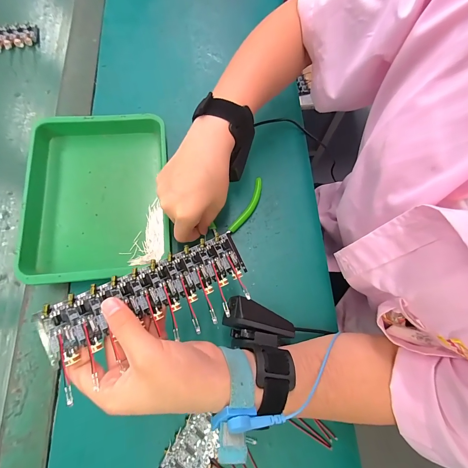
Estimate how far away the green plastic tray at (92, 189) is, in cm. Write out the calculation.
Opposite edges: (92, 116), (92, 280)
Physical span ≈ 20.2 cm
Span in the image = 280 - 116 = 164 px
Focal length ≈ 270 px
Depth = focal length · physical span / span in the image = 270 · 20.2 / 164 = 33.3 cm
